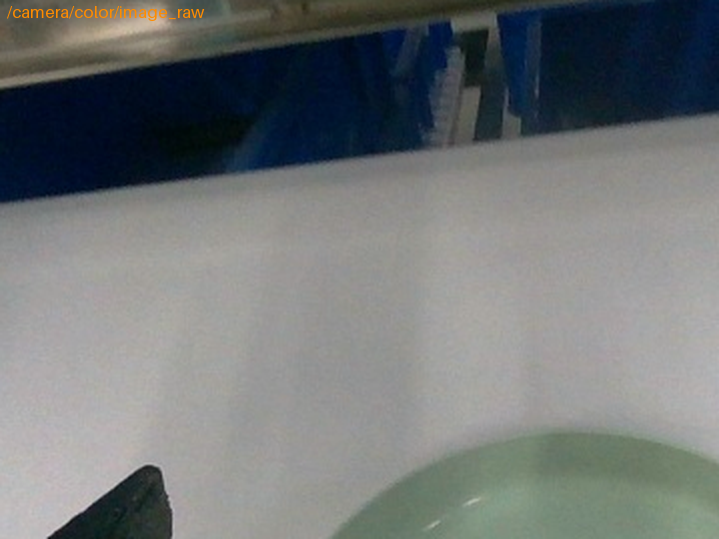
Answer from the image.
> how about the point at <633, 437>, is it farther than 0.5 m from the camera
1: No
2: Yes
1
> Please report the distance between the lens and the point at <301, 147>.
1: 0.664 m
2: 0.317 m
1
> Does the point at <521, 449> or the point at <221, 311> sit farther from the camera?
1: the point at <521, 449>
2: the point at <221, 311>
2
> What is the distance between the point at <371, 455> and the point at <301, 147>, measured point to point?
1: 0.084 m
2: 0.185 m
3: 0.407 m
3
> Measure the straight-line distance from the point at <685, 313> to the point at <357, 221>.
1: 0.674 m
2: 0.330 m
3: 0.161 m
3
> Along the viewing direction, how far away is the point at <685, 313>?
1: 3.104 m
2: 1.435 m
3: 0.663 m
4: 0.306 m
4
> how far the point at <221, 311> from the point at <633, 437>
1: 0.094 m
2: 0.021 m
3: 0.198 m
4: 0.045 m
3
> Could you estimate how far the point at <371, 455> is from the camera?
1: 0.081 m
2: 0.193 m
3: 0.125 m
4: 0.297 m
4
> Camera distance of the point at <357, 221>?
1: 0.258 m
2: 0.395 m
2
